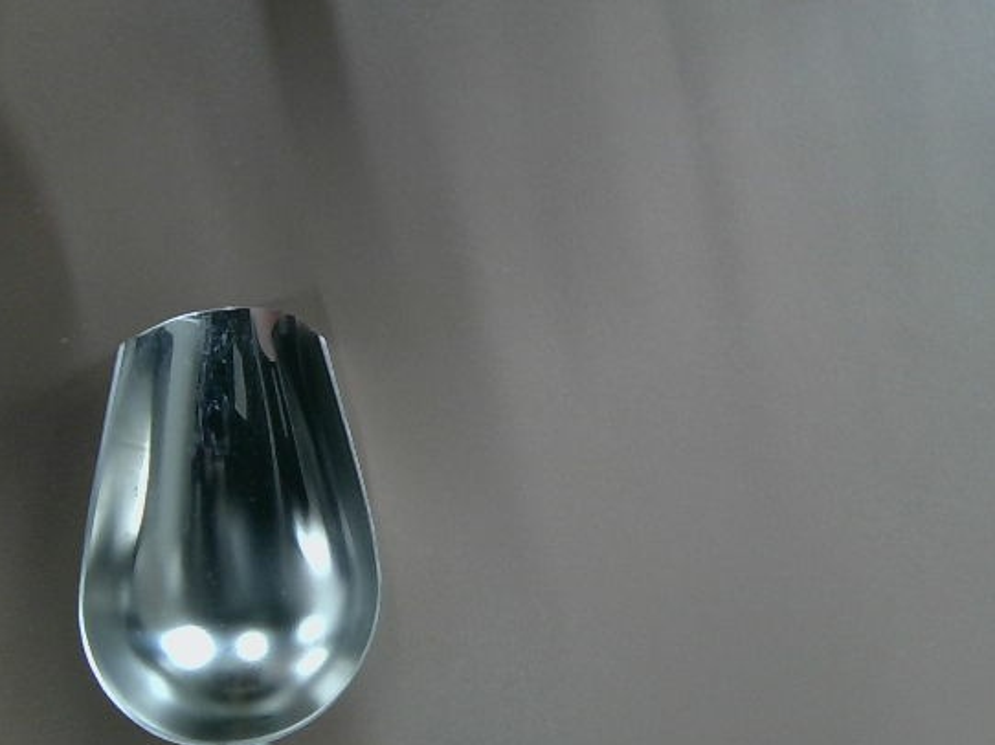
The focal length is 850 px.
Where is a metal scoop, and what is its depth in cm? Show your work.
Location: (230, 527)
Edge pixels: (81, 571), (379, 571)
Apparent size = 379 - 81 = 298 px
Actual size: about 9.7 cm
Depth = focal length * actual size / apparent size = 850 * 9.7 / 298 = 27.7 cm
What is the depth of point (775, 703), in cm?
34.1
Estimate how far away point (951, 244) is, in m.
0.338
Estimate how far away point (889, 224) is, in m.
0.334
